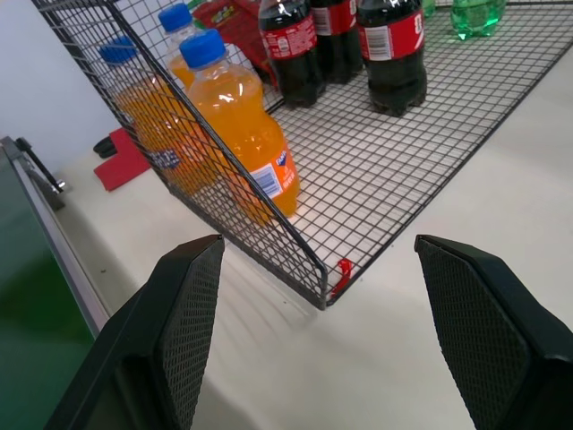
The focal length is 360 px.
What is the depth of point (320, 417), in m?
0.201
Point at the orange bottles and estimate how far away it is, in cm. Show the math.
Location: (242, 134)
Endpoints: (185, 40), (299, 183)
Span in pixels = √((299 − 185)² + (183 − 40)²) = 183 px
True span ≈ 14.3 cm
Distance = focal length × true span / span in pixels = 360 × 14.3 / 183 = 28.1 cm
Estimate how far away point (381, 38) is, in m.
0.318
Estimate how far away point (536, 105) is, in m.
0.324
